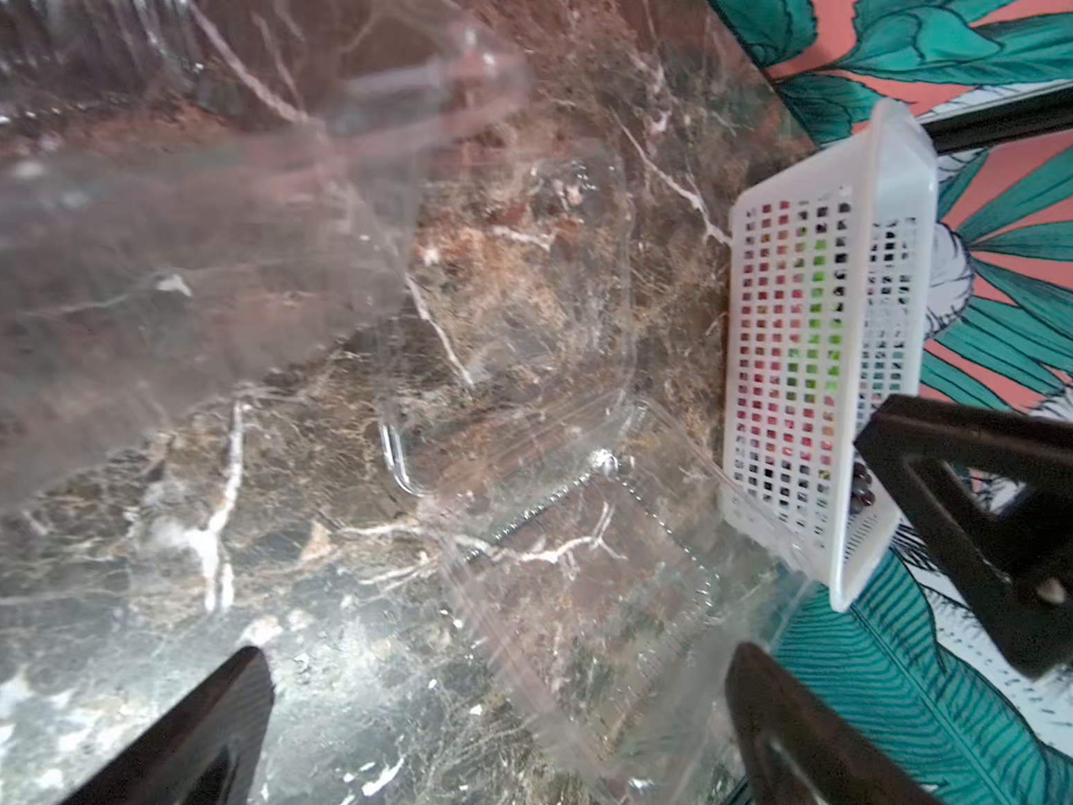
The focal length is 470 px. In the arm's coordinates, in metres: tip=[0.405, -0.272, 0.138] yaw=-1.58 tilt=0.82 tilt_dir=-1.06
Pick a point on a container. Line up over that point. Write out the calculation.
Container: at (67, 293)
Spot straight below the gripper: (286, 521)
Gap right in the image ≈ -0.058 m
Gap up in the image ≈ 0.076 m
Image right, in the arm's axes = (cos(yaw), sin(yaw)) = (cos(-1.58), sin(-1.58)) = (-0.009, -1.000)
Image up, in the arm's axes = (-sin(yaw), cos(yaw)) = (1.000, -0.009)
Move = gap right × image right + gap up × image up = -0.058 × (-0.009, -1.000) + 0.076 × (1.000, -0.009) = (0.077, 0.057) m
Goal = tip + move = (0.405, -0.272) + (0.077, 0.057) = (0.482, -0.215) m
Distance to move = √(0.077² + 0.057²) = 0.096 m
Lined up before moving (within 0.02 m)? 0.096 ≥ 0.02, so no
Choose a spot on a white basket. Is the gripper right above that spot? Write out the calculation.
White basket: at (850, 204)
Spot straight below the gripper: (286, 521)
Gap right in the image ≈ 0.326 m
Gap up in the image ≈ 0.150 m
Image right, in the arm's axes = (cos(yaw), sin(yaw)) = (cos(-1.58), sin(-1.58)) = (-0.009, -1.000)
Image up, in the arm's axes = (-sin(yaw), cos(yaw)) = (1.000, -0.009)
Move = gap right × image right + gap up × image up = 0.326 × (-0.009, -1.000) + 0.150 × (1.000, -0.009) = (0.147, -0.327) m
Goal = tip + move = (0.405, -0.272) + (0.147, -0.327) = (0.552, -0.599) m
Distance to move = √(0.147² + (-0.327)²) = 0.359 m
Lined up (within 0.02 m)? 0.359 ≥ 0.02, so no
